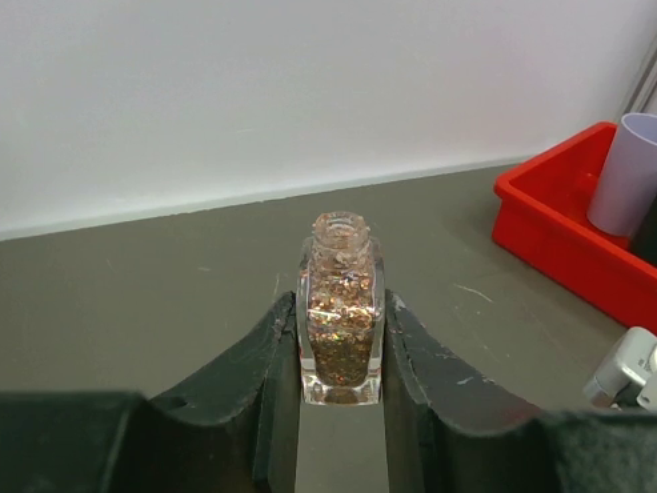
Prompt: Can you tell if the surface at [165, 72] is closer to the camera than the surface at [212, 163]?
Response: Yes

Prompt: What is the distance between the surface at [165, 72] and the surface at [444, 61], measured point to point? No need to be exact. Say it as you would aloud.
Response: Thirty-three centimetres

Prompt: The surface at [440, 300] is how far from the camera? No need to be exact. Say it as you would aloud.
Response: Fifty-one centimetres

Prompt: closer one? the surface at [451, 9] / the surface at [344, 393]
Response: The surface at [344, 393]

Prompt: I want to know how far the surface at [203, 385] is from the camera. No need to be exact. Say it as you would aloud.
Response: Nine centimetres

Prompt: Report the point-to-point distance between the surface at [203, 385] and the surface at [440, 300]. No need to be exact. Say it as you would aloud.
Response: Forty-four centimetres

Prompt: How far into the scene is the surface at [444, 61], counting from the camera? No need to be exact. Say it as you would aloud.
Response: Sixty-three centimetres

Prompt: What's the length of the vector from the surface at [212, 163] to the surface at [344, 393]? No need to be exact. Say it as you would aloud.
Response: Forty-nine centimetres

